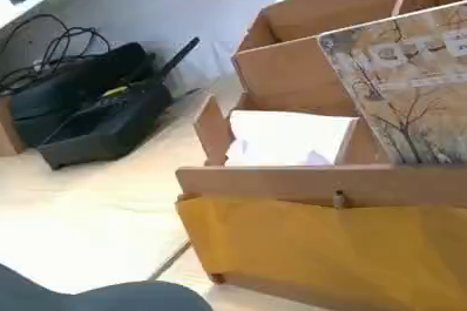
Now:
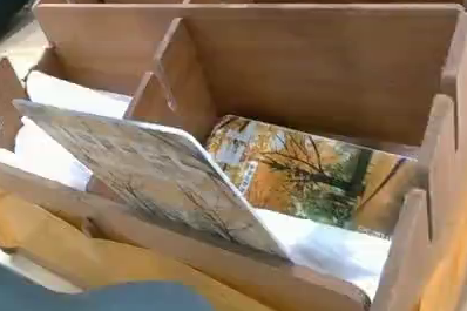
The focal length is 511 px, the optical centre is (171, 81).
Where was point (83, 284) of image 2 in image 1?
[305, 295]
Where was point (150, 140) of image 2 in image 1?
out of view
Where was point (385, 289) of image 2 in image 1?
out of view
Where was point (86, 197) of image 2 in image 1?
[338, 168]
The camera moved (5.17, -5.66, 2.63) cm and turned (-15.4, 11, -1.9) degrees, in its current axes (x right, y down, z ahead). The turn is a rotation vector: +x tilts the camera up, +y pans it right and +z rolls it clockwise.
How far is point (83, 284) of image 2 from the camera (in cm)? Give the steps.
Match in image 1: (305, 295)
Lens distortion: small
Corrected for the turn = (305, 295) rotated by (15.4, -11, 1.9) degrees = (194, 145)
Parallax in y = 145 - 284 = -139 px
Pixels from centre = 145 - 81 = 64 px
Depth = (focal length × move down - pixels from centre × move ahead) / parallax = (511 × (-5.66) - 64 × 2.63) / (-139) = (-2892.26 - 168.32) / (-139) = -3060.58 / (-139) = 22.0 cm
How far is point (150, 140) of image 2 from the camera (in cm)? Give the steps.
Match in image 1: out of view, so can't triangulate
Depth ≈ 9.5 cm
